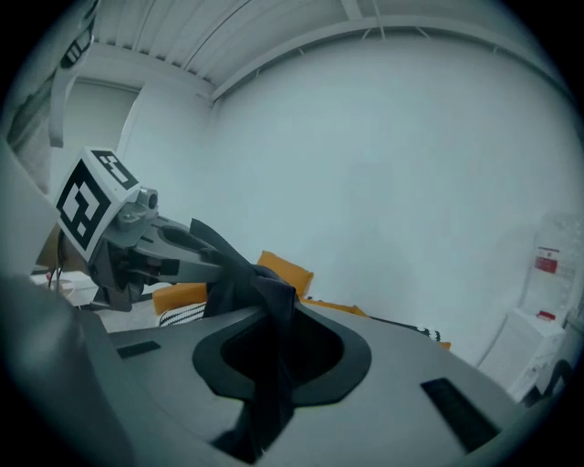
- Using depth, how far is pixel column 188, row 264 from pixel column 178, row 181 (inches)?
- Estimated: 73.3 inches.
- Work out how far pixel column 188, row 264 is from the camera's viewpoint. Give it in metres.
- Looks like 0.106 metres.
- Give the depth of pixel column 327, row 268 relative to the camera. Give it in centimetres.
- Depth: 73.5 centimetres.
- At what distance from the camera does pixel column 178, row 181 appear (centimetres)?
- Around 132.4 centimetres.
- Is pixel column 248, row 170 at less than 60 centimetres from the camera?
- Nope
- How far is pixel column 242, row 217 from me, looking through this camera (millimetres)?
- That's 1086 millimetres.
